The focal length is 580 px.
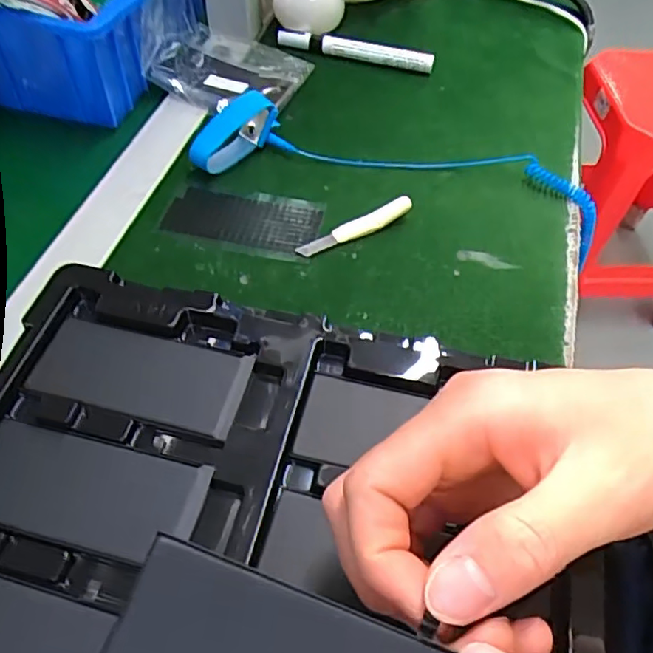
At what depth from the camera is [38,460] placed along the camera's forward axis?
0.808ft

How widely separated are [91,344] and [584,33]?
22.15 inches

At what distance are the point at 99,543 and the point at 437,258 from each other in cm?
26.5

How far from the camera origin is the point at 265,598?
138 millimetres

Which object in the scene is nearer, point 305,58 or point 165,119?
point 165,119

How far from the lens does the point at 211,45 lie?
0.514 m

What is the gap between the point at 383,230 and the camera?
1.305 feet

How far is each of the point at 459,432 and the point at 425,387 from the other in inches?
4.29

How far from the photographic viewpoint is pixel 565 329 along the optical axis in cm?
35.8

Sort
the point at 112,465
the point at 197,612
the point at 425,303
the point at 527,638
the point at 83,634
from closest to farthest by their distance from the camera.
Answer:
1. the point at 197,612
2. the point at 527,638
3. the point at 83,634
4. the point at 112,465
5. the point at 425,303

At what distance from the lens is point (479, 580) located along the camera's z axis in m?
0.147

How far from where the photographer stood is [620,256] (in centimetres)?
184.4

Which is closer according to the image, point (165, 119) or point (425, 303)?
point (425, 303)

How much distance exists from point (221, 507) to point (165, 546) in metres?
0.108

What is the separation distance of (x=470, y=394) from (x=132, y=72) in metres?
0.414

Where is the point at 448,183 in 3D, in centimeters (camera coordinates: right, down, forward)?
(9.1, -10.7, 43.2)

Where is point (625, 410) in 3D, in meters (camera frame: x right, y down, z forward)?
(0.087, 0.024, 0.168)

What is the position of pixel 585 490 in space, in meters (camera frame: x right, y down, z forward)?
(0.069, 0.044, 0.153)

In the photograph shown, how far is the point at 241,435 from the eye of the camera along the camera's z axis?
0.837 ft

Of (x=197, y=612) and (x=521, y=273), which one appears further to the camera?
(x=521, y=273)

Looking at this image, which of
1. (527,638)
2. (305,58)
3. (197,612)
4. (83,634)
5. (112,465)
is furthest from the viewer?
(305,58)

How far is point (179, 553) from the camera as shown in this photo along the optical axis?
0.136m
